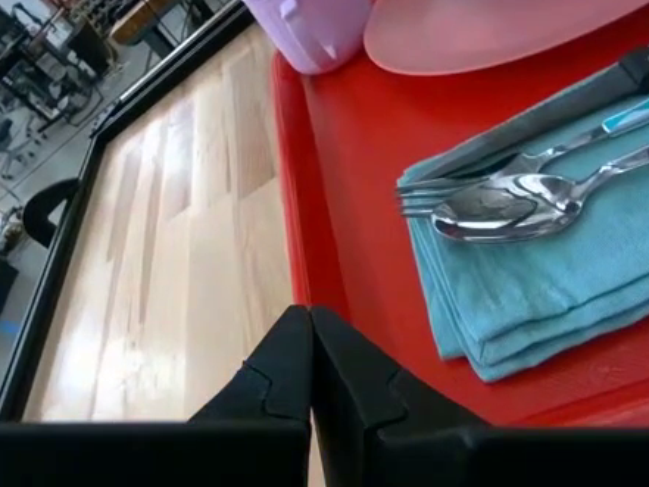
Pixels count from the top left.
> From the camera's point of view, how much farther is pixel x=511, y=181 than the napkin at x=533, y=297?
3.7 cm
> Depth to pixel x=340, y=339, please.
8.6 cm
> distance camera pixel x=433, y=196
24.5 cm
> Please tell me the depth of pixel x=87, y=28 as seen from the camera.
461.8 cm
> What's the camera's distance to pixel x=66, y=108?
482.4 cm
